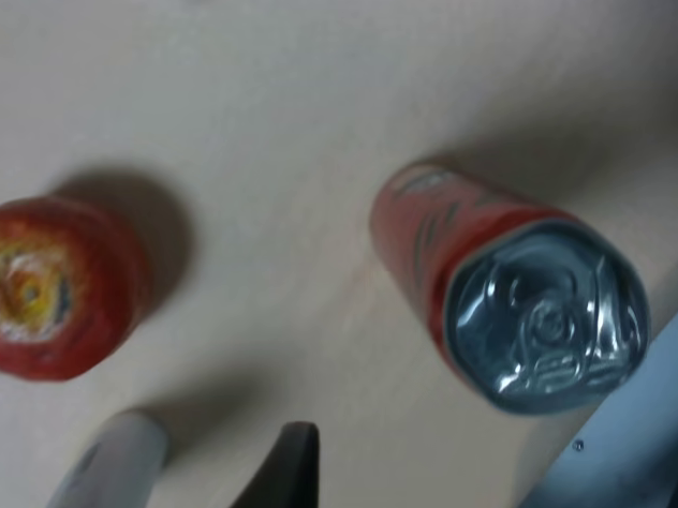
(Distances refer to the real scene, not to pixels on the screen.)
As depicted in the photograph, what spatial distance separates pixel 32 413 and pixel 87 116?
0.14 meters

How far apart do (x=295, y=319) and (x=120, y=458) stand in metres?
0.10

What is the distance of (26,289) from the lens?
0.769ft

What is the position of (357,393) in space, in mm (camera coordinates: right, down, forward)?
(9, 69, 321)

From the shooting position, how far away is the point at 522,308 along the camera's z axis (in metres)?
0.19

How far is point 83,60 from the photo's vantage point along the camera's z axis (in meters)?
0.28

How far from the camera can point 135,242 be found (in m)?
0.29

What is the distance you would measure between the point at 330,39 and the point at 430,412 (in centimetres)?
18.5

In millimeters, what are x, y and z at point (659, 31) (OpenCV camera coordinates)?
(146, -102, 300)

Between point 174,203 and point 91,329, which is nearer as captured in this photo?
point 91,329

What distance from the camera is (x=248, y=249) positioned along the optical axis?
305mm

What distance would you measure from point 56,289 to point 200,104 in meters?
0.10

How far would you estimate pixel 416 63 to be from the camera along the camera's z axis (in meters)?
0.29

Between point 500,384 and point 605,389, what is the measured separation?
31mm

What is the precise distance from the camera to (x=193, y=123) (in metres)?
0.29

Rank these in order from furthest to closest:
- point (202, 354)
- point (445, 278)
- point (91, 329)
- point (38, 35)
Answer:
point (202, 354) > point (38, 35) > point (91, 329) > point (445, 278)

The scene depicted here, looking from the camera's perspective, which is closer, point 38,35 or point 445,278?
point 445,278

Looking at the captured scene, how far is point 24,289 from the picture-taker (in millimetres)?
234

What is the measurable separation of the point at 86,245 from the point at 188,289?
0.220ft

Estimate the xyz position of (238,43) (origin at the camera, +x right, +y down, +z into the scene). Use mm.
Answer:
(-44, -92, 287)

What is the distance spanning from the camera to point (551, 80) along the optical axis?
0.30m

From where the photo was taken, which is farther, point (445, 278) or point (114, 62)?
point (114, 62)

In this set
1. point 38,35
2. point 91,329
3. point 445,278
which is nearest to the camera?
point 445,278
